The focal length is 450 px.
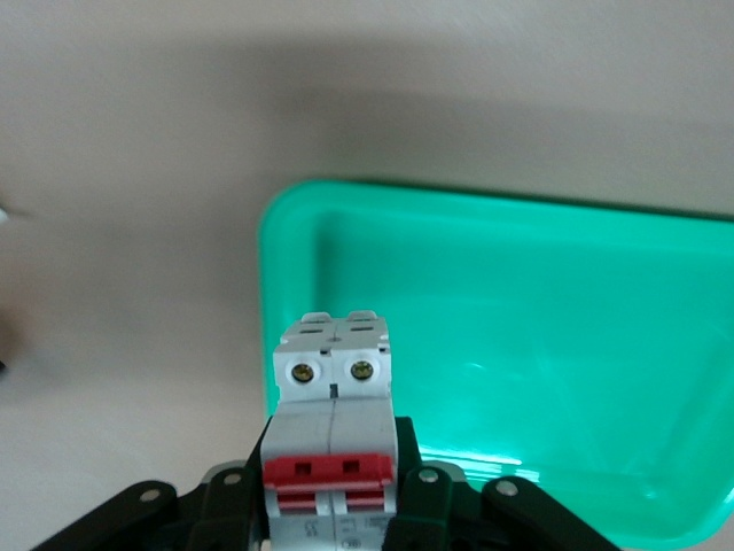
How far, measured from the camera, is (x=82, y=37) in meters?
0.22

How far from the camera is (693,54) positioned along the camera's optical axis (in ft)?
0.68

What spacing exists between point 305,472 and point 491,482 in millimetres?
48

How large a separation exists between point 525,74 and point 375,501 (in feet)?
0.66

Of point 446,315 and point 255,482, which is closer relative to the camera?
point 255,482

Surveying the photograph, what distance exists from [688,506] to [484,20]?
36.2 cm

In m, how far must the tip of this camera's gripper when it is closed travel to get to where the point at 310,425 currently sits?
0.04

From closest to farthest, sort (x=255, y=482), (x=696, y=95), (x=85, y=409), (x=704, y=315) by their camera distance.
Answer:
(x=255, y=482) → (x=696, y=95) → (x=704, y=315) → (x=85, y=409)

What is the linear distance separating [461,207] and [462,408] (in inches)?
6.27

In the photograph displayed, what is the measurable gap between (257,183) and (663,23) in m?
0.21

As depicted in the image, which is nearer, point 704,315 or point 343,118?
point 343,118

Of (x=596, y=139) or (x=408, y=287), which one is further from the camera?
(x=408, y=287)

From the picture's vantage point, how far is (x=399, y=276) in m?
0.27

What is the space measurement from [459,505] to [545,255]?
184 millimetres

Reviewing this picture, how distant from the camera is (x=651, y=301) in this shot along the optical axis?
269 mm

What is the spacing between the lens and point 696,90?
0.703 feet

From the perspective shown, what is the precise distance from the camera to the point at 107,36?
0.22 meters

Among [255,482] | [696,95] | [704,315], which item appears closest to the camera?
[255,482]

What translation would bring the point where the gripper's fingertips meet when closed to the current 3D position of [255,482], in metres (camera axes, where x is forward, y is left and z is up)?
(-0.048, 0.019, 0.006)

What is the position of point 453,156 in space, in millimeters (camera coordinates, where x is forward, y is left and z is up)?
(238, -45, 65)

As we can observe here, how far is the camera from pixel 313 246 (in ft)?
0.87

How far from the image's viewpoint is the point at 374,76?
22.2cm

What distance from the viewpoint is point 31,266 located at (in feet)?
0.96

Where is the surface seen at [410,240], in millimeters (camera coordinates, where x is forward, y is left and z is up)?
(262, -24, 22)

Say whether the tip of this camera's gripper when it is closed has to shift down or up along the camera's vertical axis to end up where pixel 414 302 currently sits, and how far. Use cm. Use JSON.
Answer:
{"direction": "up", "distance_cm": 4.4}

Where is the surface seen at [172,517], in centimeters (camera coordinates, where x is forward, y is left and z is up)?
(10.7, 4.8, -5.8)

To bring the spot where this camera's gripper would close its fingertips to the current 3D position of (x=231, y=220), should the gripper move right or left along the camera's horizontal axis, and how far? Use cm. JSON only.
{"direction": "left", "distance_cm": 7.2}
